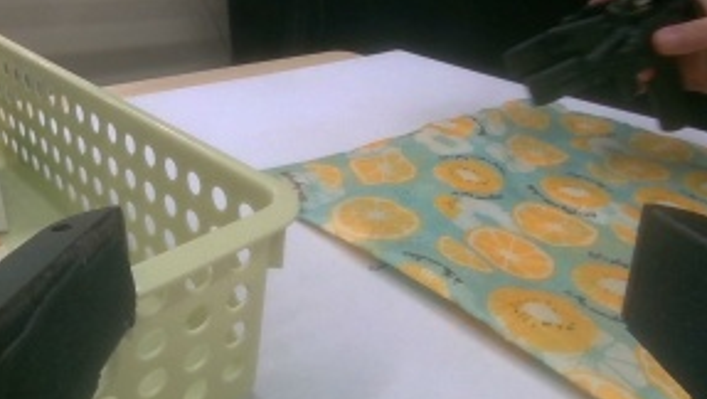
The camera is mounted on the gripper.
Input: Compare pixel (476,318) with the cloth at (545,230): which one is closer to the camera?
Output: Looks like pixel (476,318).
Input: Compare pixel (585,395) with pixel (84,392): which one is closer to the camera?
Output: Looks like pixel (84,392).
Input: Compare pixel (171,40) with pixel (48,144): which one is closer to the camera?
Output: Looks like pixel (48,144).
Input: Compare pixel (259,235) with pixel (636,6): which one is closer to the camera?
Output: Looks like pixel (259,235).
Input: Judging from the image, how far is pixel (636,6) from the cloth at (545,230)?
Output: Best guess: 8 in.
